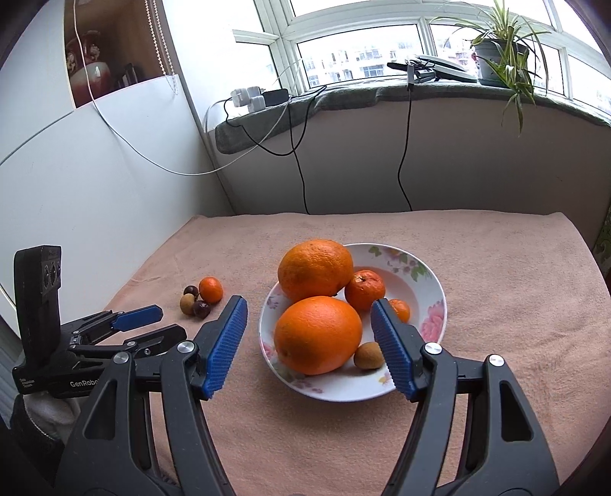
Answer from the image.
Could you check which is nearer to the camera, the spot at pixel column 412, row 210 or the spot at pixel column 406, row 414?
spot at pixel column 406, row 414

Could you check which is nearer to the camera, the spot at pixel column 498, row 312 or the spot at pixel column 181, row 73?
spot at pixel column 498, row 312

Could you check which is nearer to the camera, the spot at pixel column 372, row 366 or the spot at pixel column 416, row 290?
spot at pixel column 372, row 366

